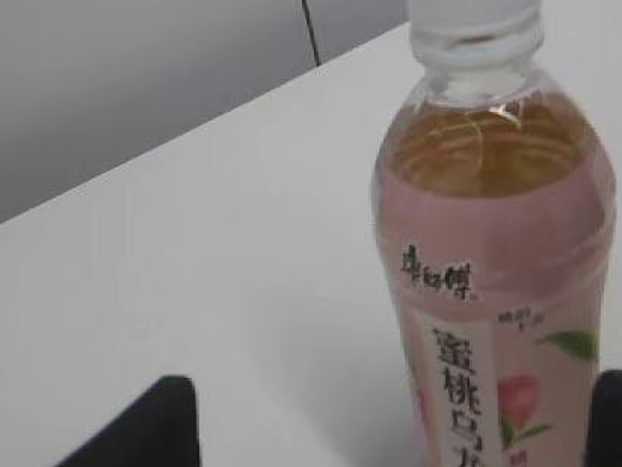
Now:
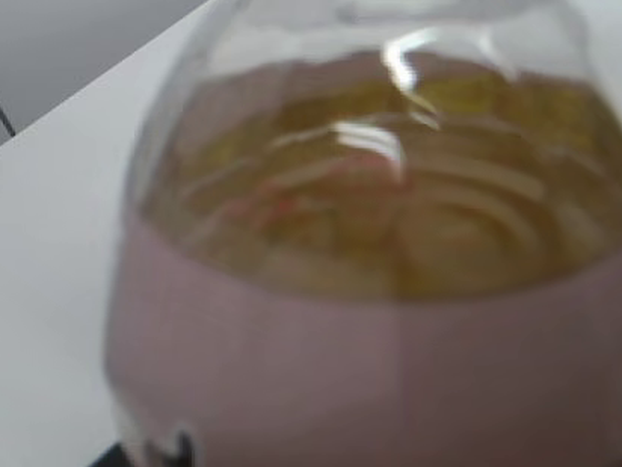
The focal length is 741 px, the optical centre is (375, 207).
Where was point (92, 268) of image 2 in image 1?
[364, 166]
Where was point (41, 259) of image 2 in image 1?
[329, 153]
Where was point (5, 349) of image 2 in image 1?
[302, 204]
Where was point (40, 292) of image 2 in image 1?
[327, 174]
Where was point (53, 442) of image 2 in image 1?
[329, 264]
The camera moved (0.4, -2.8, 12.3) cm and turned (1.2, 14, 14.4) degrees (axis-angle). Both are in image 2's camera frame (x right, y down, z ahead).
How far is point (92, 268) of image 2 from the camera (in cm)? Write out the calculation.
Same point in image 1: (364, 166)
Lens distortion: small
With the camera's turn undone = (364, 166) rotated by (-1.2, -14, -14.4) degrees = (172, 208)
Parallax in x = 172 - 92 = 80 px
Pixels from centre = 172 - 375 = -203 px
Depth = (focal length * move right - pixels from centre * move ahead) / parallax = (741 * 0.4 - (-203) * 12.3) / 80 = (296.4 - (-2496.9)) / 80 = 2793.3 / 80 = 34.9 cm
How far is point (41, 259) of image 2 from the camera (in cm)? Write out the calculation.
Same point in image 1: (329, 153)
Lens distortion: small
With the camera's turn undone = (329, 153) rotated by (-1.2, -14, -14.4) degrees = (132, 203)
Parallax in x = 132 - 41 = 91 px
Pixels from centre = 132 - 375 = -243 px
Depth = (focal length * move right - pixels from centre * move ahead) / parallax = (741 * 0.4 - (-243) * 12.3) / 91 = (296.4 - (-2988.9)) / 91 = 3285.3 / 91 = 36.1 cm
